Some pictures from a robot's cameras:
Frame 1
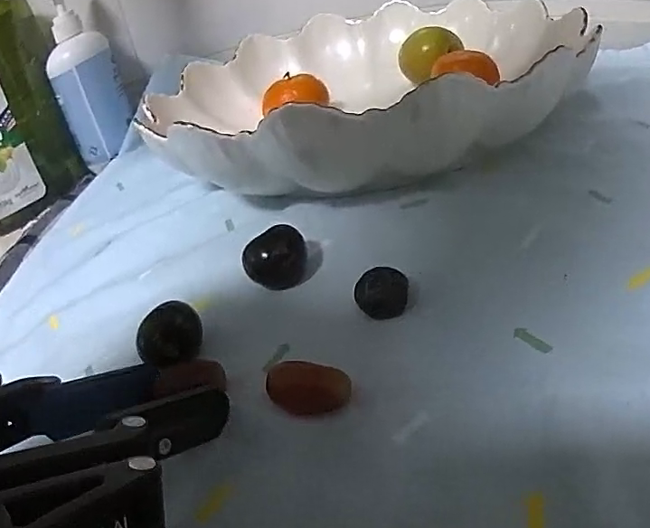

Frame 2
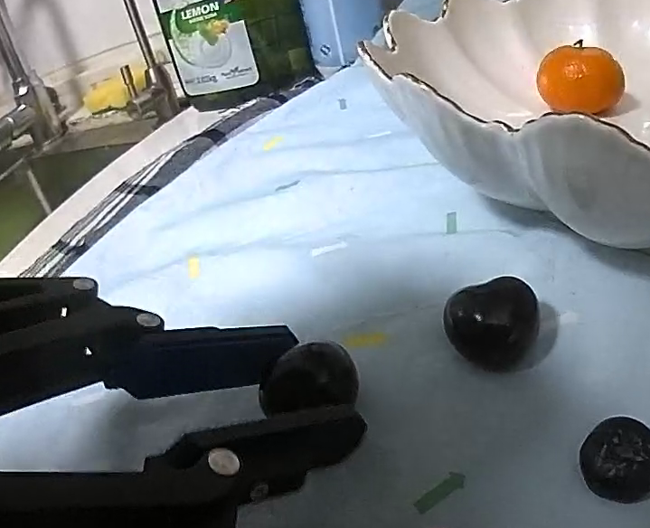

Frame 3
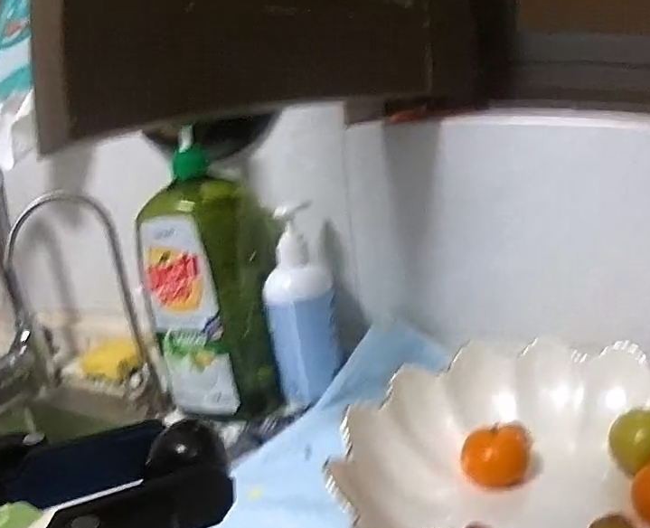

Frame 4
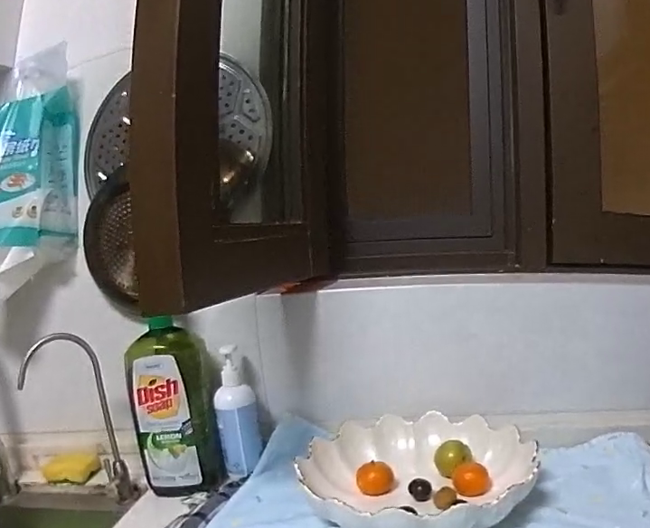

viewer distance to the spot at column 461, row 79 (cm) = 87
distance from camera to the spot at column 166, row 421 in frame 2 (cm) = 18
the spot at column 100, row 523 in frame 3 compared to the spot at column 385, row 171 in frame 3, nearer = spot at column 100, row 523 in frame 3
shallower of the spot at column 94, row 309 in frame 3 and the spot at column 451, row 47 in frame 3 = spot at column 451, row 47 in frame 3
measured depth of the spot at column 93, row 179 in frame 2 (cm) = 43
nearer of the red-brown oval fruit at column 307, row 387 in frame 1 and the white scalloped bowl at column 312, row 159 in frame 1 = red-brown oval fruit
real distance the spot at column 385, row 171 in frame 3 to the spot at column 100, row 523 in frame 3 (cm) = 40
